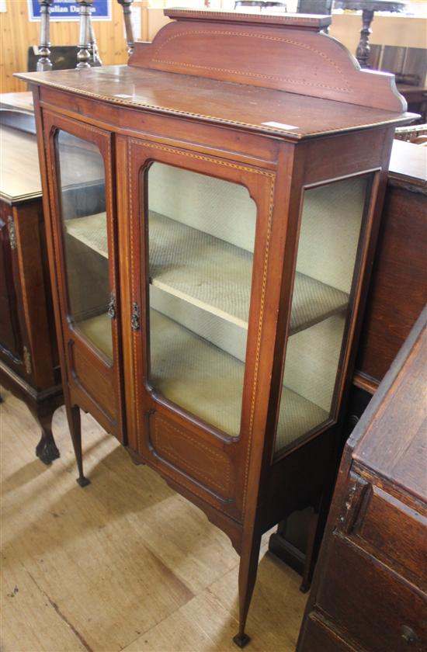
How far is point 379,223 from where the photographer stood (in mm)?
1027

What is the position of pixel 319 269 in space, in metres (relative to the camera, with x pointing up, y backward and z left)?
(0.11, -1.09, -0.21)

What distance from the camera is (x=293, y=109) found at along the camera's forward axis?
0.90 meters

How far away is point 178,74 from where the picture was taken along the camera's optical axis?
4.06ft

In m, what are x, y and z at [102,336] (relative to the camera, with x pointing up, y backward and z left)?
(-0.03, -1.42, 0.28)

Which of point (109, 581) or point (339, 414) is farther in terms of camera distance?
point (109, 581)

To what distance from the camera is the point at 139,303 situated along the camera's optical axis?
116cm

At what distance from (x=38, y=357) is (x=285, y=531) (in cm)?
91

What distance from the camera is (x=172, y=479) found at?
131cm

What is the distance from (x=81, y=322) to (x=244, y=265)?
0.60 metres

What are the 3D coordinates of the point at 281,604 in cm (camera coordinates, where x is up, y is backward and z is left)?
(-74, -148, -18)

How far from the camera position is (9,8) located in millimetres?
4789

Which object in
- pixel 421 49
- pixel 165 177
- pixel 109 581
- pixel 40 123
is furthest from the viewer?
pixel 421 49

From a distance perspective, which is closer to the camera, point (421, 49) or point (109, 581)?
point (109, 581)

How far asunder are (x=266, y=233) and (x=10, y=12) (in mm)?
5073

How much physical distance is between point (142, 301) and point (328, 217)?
0.41 m

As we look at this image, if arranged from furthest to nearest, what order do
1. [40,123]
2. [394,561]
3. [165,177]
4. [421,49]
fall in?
[421,49] → [40,123] → [165,177] → [394,561]

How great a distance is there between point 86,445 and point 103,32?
16.5 ft

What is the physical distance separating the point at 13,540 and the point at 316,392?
3.36 feet

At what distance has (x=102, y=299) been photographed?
1.34 m

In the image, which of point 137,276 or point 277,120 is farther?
point 137,276

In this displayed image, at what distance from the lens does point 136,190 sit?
1.04 meters

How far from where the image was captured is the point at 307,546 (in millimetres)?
1476
